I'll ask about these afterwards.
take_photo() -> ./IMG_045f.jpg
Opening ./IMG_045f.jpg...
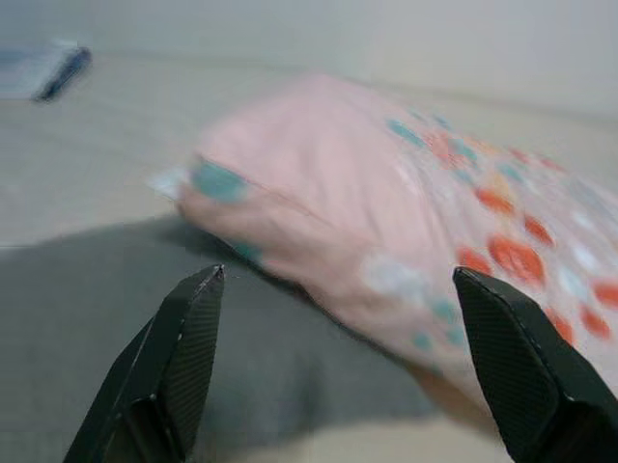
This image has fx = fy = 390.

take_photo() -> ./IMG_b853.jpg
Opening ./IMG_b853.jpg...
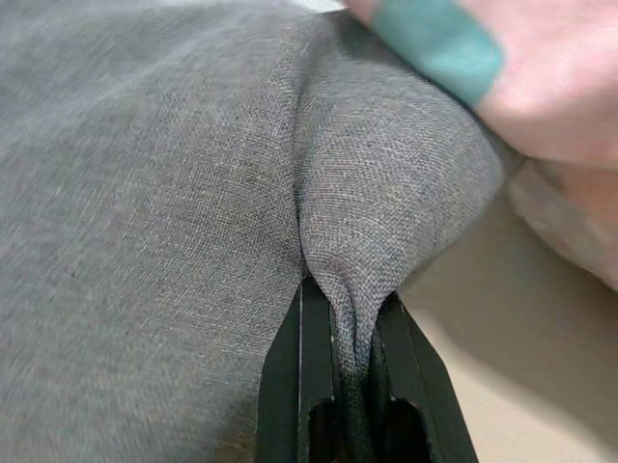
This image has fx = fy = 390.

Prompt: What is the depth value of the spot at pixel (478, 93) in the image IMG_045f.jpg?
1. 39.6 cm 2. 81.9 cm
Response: 2.

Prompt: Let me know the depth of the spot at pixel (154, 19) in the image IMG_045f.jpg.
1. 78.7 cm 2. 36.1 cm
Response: 1.

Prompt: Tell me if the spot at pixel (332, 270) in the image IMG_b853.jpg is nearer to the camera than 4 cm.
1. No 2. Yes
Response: 1.

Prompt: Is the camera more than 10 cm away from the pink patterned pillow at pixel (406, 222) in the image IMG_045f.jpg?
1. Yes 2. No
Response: 1.

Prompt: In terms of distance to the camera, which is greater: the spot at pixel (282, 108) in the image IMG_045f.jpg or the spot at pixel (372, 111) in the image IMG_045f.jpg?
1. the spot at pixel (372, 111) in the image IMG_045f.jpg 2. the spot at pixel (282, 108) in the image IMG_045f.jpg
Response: 1.

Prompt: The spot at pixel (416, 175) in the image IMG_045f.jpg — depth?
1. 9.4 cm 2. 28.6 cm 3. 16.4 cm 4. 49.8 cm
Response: 2.

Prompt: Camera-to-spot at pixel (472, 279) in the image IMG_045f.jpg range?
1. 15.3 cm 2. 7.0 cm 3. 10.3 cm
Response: 3.

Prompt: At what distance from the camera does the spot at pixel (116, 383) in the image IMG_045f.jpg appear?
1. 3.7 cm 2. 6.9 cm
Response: 2.

